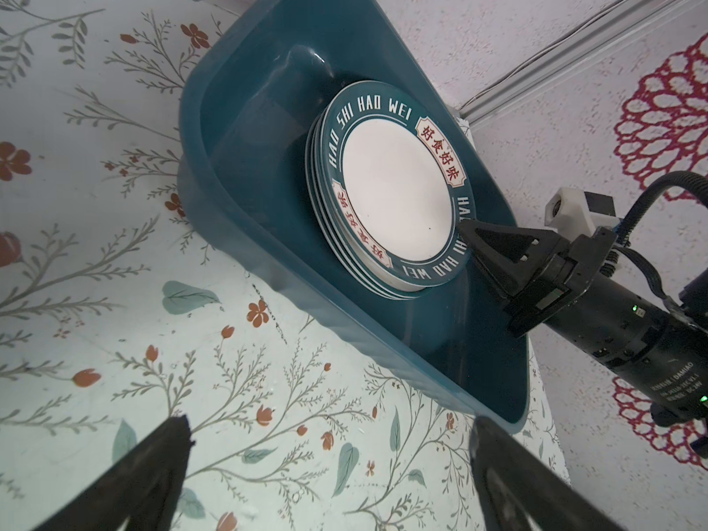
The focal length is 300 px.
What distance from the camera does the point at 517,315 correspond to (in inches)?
11.12

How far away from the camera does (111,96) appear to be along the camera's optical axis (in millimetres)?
160

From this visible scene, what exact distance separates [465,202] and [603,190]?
0.34m

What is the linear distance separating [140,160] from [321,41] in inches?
7.65

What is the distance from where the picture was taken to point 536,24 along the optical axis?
0.46 m

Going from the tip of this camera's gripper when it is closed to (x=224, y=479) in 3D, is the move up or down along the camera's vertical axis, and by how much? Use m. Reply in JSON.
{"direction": "down", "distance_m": 0.062}

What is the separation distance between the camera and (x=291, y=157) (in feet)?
0.78

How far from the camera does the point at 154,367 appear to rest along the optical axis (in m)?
0.15

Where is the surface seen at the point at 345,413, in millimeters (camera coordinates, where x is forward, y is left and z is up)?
(230, 8, -107)

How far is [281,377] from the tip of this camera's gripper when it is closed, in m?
0.11

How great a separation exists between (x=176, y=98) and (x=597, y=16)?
0.61m

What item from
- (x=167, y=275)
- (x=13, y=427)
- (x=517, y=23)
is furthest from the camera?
(x=517, y=23)

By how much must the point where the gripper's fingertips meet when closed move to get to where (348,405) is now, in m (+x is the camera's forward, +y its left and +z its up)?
(0.140, -0.003, -0.052)

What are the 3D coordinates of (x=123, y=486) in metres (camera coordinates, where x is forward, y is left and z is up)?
(0.061, 0.051, -0.046)

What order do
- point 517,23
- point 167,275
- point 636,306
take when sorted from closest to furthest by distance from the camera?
point 167,275, point 636,306, point 517,23

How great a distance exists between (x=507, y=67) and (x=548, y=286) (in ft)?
1.53

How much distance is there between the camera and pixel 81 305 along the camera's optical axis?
132 millimetres

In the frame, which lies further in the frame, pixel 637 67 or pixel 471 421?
pixel 637 67

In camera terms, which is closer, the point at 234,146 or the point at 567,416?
the point at 234,146

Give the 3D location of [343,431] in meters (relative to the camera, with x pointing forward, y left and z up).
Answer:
(0.225, 0.010, -0.117)

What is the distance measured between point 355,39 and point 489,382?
1.102 feet

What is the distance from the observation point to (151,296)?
0.15 meters

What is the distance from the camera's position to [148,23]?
0.18 meters

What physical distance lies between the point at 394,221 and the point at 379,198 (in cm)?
2.4

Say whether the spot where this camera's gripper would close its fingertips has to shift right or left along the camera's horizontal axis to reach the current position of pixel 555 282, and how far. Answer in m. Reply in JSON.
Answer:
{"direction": "right", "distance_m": 0.156}

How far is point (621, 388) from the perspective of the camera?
0.53 meters

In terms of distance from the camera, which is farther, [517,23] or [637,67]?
[637,67]
